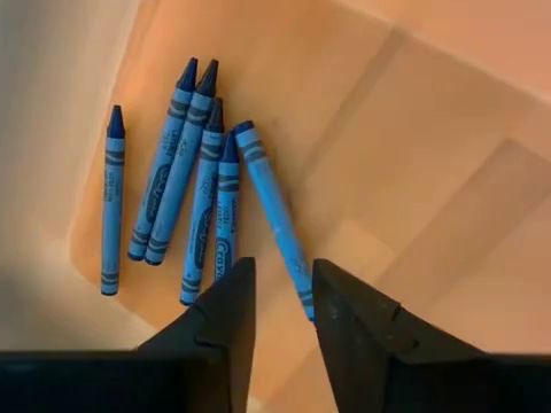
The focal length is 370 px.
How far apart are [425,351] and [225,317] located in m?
0.034

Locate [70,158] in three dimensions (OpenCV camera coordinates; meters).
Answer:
(-0.094, -0.022, 0.163)

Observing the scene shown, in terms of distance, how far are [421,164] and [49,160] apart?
0.493 feet

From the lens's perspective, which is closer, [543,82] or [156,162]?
[543,82]

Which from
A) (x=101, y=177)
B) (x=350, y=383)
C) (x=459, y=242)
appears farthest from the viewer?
(x=101, y=177)

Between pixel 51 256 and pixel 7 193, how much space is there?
1.94 inches

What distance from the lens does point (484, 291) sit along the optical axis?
13.6 cm

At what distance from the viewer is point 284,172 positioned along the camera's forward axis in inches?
5.71

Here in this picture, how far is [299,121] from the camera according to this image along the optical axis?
5.45 inches

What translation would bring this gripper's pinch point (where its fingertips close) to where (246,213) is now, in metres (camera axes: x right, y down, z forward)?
(-0.015, -0.017, 0.044)

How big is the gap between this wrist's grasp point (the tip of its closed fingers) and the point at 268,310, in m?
0.060

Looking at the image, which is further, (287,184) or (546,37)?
(287,184)

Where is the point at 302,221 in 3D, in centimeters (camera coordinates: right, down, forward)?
(1.0, 0.6, 14.8)

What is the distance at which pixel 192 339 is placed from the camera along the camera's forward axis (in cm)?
6.0

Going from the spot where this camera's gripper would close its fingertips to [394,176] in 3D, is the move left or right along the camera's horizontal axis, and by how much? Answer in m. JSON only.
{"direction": "right", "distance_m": 0.039}

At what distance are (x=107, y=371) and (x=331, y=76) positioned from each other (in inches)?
4.73

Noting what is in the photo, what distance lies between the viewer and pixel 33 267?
0.574 ft

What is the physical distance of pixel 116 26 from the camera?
5.79 inches

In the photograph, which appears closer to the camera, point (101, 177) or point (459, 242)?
point (459, 242)

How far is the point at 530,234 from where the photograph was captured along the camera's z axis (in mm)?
127

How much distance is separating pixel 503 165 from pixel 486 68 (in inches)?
1.23

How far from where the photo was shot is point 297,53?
132mm

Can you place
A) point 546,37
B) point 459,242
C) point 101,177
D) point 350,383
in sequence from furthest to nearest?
point 101,177 > point 459,242 > point 546,37 > point 350,383

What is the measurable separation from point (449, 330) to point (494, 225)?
44 millimetres

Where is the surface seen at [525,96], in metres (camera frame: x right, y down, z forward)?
(0.076, -0.033, 0.118)

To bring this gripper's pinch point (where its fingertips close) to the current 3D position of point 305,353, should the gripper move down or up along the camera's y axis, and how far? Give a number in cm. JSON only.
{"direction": "down", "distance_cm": 4.5}

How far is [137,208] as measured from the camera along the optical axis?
0.168 m
